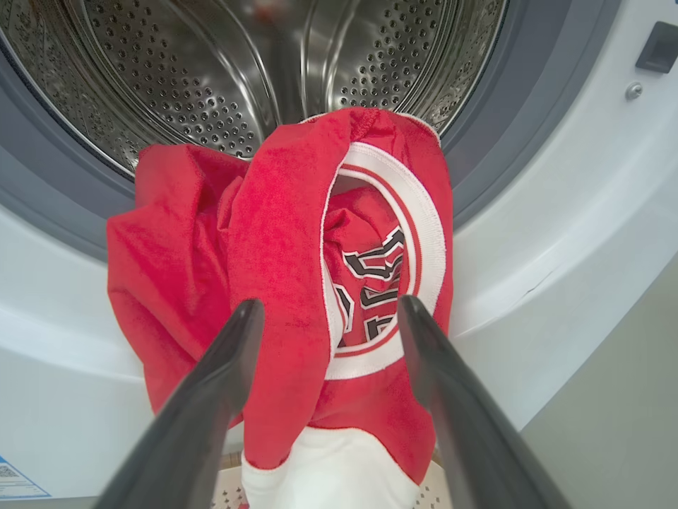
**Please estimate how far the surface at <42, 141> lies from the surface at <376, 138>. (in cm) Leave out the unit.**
18.0

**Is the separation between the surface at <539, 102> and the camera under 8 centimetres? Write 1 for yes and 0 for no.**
0

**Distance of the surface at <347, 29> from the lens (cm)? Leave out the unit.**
37.0

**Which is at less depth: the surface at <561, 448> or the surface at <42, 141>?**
surface at <42, 141>

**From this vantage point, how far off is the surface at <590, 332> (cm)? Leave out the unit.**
26.4

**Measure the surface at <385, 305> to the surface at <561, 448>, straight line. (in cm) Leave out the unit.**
42.0

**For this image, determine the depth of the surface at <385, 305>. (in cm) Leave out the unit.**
21.0

